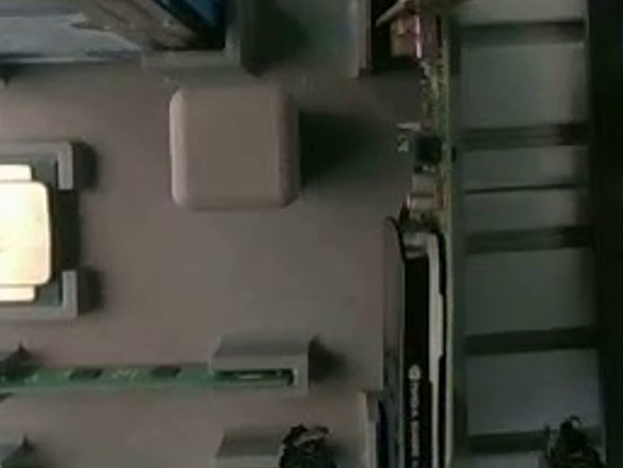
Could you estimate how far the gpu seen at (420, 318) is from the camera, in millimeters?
288 mm
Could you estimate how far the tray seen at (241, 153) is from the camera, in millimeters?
224 mm
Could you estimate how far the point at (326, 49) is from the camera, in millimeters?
361 mm
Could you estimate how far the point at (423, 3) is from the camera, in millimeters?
253 mm
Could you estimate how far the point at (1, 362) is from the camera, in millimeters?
356 mm
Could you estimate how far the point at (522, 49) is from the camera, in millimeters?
360 mm
